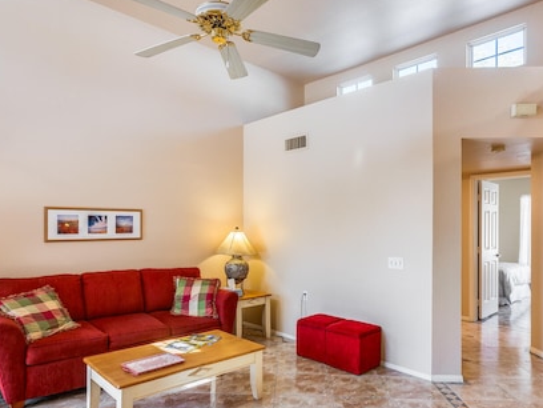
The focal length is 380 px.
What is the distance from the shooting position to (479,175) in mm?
5389

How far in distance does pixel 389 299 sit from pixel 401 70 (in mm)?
3415

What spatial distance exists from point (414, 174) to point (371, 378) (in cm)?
195

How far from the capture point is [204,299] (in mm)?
4119

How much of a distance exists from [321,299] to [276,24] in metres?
3.26

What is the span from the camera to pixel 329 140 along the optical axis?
440cm

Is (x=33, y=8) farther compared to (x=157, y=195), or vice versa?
(x=157, y=195)

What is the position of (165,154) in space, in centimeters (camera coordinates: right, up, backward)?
(-128, 59, -477)

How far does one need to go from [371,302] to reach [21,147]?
12.3 feet

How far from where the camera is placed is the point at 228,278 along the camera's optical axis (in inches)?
193

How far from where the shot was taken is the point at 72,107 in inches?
161

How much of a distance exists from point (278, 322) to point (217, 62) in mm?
3556

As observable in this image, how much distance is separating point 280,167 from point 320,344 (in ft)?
7.44

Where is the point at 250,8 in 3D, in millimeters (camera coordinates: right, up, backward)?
(-116, 1127, -2340)

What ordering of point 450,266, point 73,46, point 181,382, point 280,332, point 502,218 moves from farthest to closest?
1. point 502,218
2. point 280,332
3. point 73,46
4. point 450,266
5. point 181,382

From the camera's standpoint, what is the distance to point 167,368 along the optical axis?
2541mm

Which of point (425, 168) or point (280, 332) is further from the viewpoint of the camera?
point (280, 332)

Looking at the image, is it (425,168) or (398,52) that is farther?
(398,52)

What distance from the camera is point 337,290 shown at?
4.27 meters

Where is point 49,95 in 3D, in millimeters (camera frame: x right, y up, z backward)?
(-2183, 1056, -3957)

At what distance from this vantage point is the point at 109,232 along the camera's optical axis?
4.29m

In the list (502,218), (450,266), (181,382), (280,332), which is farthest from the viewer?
(502,218)

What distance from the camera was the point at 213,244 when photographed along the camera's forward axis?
16.9 ft
